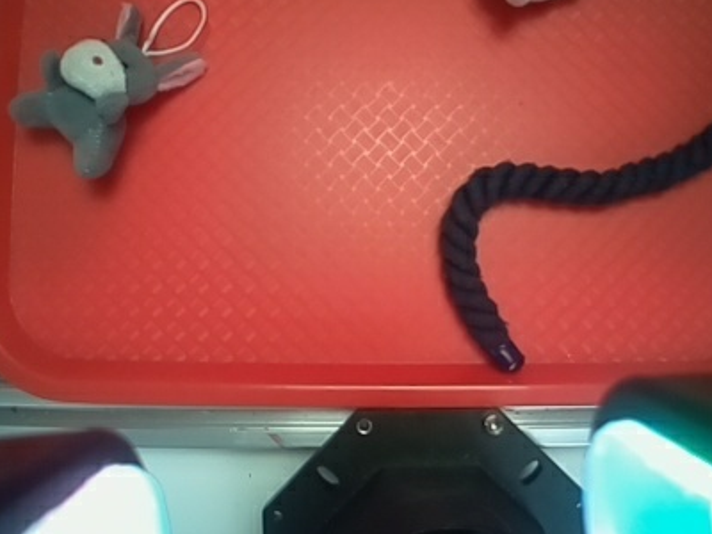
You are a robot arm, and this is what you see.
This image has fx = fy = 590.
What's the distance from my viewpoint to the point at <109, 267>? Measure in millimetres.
291 millimetres.
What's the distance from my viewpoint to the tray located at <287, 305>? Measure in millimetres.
288 millimetres.
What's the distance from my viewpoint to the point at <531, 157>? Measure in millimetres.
288 millimetres.
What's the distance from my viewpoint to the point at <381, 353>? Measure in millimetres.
286 millimetres.
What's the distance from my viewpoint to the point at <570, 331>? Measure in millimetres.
284 millimetres.
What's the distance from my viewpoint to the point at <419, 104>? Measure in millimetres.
291 millimetres.
